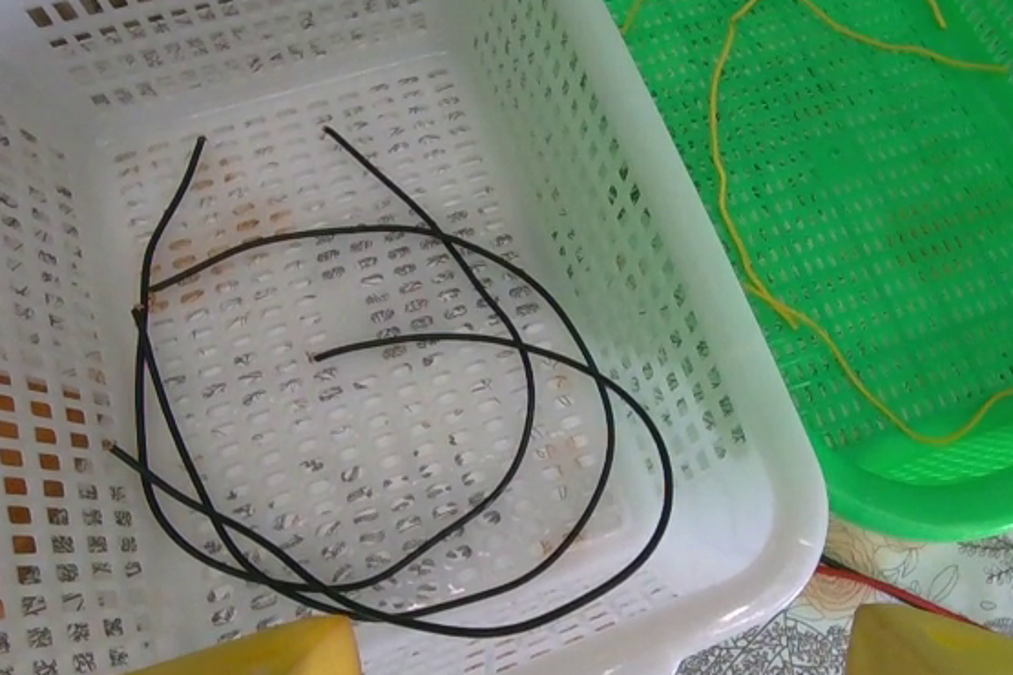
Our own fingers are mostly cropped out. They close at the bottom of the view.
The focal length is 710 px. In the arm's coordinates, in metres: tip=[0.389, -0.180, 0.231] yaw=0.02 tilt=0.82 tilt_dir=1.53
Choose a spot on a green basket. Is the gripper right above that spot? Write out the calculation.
Green basket: pixel (968, 221)
Going straight down, the gripper lands at: (576, 653)
Error right in the image ~ 0.203 m
Error up in the image ~ 0.205 m
Image right, in the arm's axes = (cos(yaw), sin(yaw)) = (cos(0.02), sin(0.02)) = (1.000, 0.020)
Image up, in the arm's axes = (-sin(yaw), cos(yaw)) = (-0.020, 1.000)
Move = error right * image right + error up * image up = 0.203 * (1.000, 0.020) + 0.205 * (-0.020, 1.000) = (0.199, 0.209) m
Target = tip + move = (0.389, -0.180) + (0.199, 0.209) = (0.588, 0.029) m
Length of the move = sqrt(0.199**2 + 0.209**2) = 0.289 m
Lined up (within 0.02 m)? 0.289 >= 0.02, so no
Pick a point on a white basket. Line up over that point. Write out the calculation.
White basket: pixel (477, 70)
Going straight down, the gripper lands at: (576, 653)
Error right in the image ~ -0.047 m
Error up in the image ~ 0.276 m
Image right, in the arm's axes = (cos(yaw), sin(yaw)) = (cos(0.02), sin(0.02)) = (1.000, 0.020)
Image up, in the arm's axes = (-sin(yaw), cos(yaw)) = (-0.020, 1.000)
Move = error right * image right + error up * image up = -0.047 * (1.000, 0.020) + 0.276 * (-0.020, 1.000) = (-0.053, 0.275) m
Target = tip + move = (0.389, -0.180) + (-0.053, 0.275) = (0.336, 0.095) m
Length of the move = sqrt((-0.053)**2 + 0.275**2) = 0.280 m
Lined up before moving (within 0.02 m)? 0.280 >= 0.02, so no
